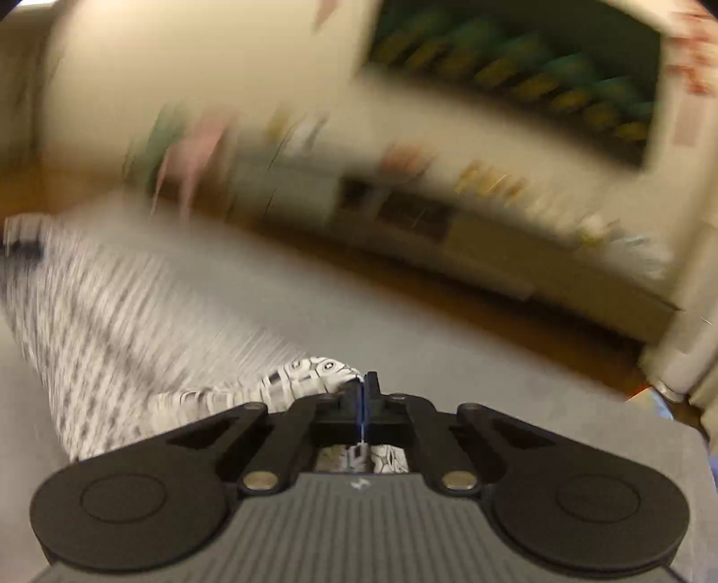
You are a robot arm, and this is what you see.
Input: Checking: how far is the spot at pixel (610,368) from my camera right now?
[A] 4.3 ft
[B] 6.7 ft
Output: A
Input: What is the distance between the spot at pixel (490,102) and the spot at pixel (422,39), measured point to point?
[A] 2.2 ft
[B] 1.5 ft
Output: B
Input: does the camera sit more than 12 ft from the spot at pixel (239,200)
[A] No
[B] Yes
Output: A
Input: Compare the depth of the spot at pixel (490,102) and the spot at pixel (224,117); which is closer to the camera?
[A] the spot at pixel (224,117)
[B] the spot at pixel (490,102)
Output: B
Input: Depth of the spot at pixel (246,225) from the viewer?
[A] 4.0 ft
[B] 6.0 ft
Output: B
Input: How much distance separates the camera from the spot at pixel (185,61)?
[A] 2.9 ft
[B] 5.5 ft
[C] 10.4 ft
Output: B
